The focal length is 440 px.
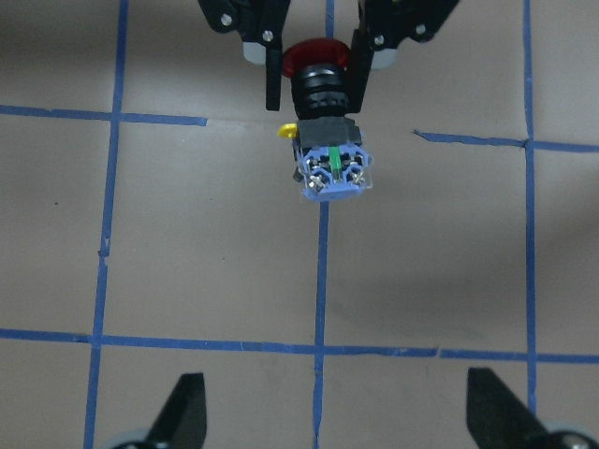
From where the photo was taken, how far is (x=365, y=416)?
470mm

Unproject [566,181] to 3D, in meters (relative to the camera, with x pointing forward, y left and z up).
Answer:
(0.508, -0.310, 0.051)

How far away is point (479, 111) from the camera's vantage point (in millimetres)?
511

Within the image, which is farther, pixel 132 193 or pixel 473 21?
pixel 473 21

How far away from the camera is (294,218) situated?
48.8 cm

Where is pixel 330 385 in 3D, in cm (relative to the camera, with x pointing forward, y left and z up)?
(47.2, -3.2, -17.5)

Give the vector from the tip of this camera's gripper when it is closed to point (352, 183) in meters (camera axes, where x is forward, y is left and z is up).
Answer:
(0.089, -0.017, 0.081)

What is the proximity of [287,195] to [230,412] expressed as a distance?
0.798 feet

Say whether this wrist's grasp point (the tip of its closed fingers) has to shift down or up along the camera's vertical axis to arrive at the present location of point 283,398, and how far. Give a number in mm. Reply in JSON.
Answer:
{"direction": "down", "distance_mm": 130}

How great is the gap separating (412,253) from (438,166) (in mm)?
106

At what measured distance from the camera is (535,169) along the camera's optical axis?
1.665ft

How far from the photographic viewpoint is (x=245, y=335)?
473mm

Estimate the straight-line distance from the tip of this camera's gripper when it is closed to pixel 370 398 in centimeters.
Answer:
34.5

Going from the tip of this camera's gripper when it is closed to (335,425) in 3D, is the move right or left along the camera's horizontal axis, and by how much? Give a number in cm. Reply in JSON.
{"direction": "right", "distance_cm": 2.5}

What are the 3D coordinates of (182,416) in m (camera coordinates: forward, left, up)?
(0.120, 0.033, -0.053)

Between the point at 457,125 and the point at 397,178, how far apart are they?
96 millimetres

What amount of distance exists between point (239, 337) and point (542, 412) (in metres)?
0.34

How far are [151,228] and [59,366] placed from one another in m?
0.17

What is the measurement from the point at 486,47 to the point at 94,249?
50.9cm

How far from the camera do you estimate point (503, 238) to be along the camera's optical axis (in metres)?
0.50

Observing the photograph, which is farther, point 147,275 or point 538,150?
point 538,150

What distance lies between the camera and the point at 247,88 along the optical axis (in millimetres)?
500

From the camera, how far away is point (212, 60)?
502mm

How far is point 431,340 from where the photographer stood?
1.581ft
